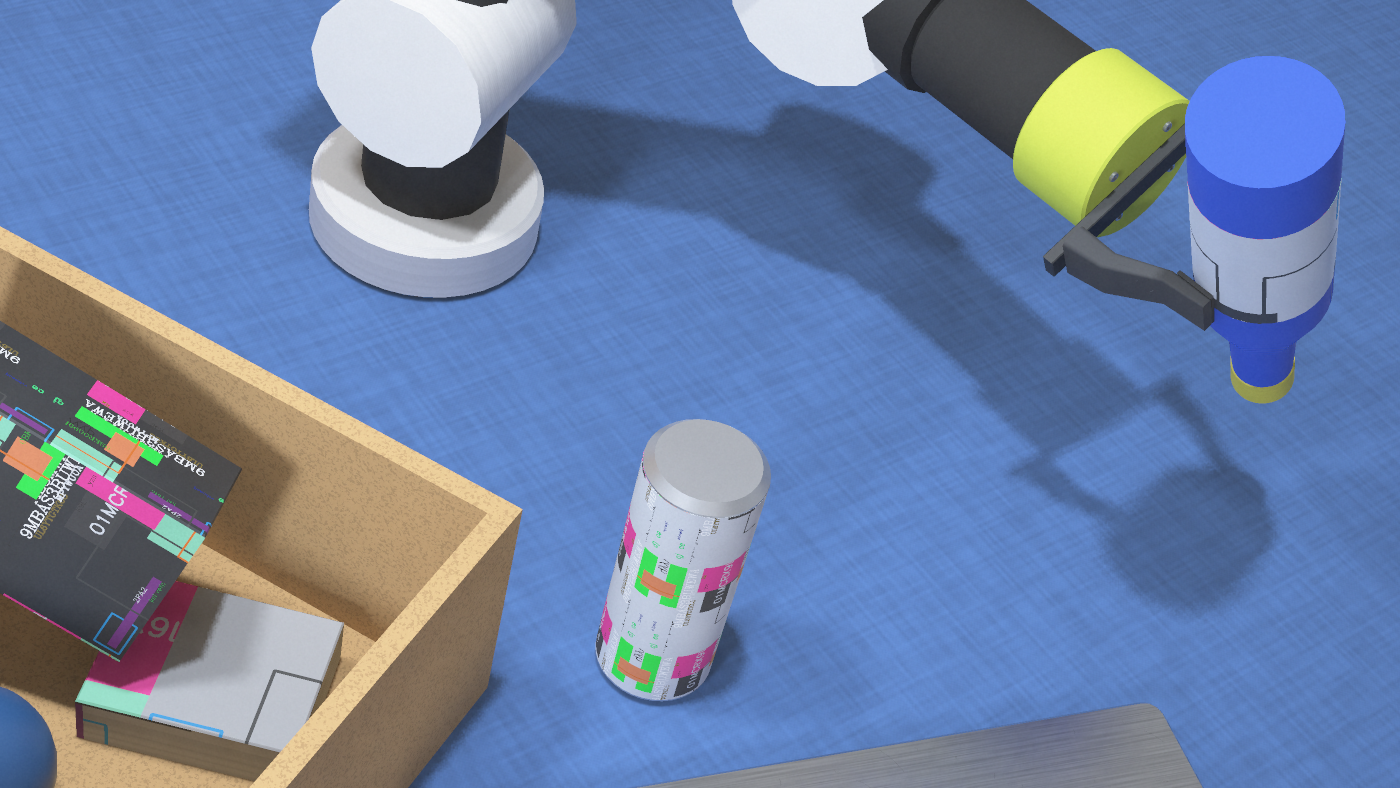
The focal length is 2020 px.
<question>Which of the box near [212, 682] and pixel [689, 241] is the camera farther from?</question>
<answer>That's pixel [689, 241].</answer>
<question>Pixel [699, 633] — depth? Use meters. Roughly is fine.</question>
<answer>Estimated at 0.86 meters.</answer>
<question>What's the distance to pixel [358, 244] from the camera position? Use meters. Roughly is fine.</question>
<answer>Its depth is about 1.03 meters.</answer>
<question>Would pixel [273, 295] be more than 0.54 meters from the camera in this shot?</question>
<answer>Yes</answer>
